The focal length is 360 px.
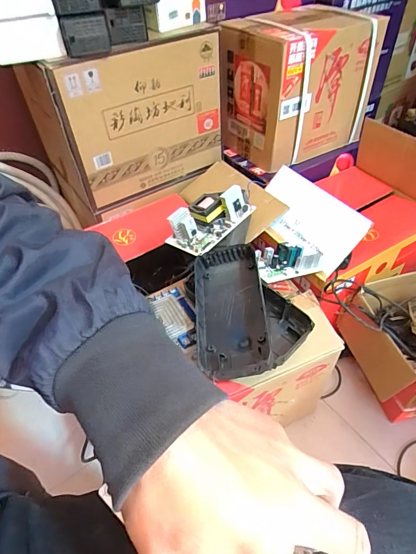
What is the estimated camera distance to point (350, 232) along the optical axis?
70.1 cm

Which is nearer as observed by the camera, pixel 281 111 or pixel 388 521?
pixel 388 521

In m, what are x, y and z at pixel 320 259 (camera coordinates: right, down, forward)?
(0.228, -0.036, 0.732)

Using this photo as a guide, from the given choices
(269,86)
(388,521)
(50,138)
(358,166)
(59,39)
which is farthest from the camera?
(358,166)

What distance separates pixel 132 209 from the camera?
90.7 cm

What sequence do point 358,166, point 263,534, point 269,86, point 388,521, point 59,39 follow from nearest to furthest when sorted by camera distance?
point 263,534, point 388,521, point 59,39, point 269,86, point 358,166

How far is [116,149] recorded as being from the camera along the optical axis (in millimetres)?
800

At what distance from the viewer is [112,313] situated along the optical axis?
0.685 ft

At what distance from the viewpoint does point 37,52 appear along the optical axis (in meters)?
0.62

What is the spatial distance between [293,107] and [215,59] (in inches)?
7.89

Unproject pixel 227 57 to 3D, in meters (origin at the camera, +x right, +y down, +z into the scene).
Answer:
(0.045, -0.510, 0.845)

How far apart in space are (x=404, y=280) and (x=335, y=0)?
27.95 inches

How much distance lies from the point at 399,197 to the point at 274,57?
1.456ft

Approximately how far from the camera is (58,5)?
61.0cm

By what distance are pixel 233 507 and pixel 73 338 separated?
11.6cm

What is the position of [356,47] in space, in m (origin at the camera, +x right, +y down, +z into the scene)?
(0.328, -0.507, 0.801)

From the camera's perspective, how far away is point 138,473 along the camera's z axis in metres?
0.17

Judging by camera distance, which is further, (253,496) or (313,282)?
(313,282)

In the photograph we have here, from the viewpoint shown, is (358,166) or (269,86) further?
(358,166)

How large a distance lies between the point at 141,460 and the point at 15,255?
0.476 feet

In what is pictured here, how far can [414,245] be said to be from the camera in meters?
0.84

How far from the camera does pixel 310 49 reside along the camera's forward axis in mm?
742

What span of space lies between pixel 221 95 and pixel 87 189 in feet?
1.37
